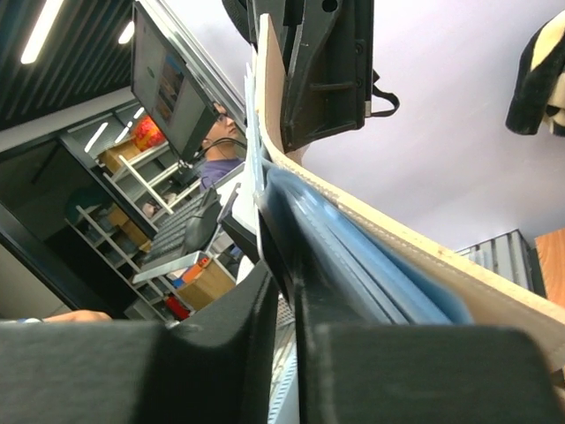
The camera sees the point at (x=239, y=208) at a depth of 50.5 cm.
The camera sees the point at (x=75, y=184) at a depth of 444.5 cm.
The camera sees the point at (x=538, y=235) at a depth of 64.2 cm.
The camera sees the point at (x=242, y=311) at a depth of 8.7 cm.
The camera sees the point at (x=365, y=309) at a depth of 9.6 cm.
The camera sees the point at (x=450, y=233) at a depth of 71.4 cm.
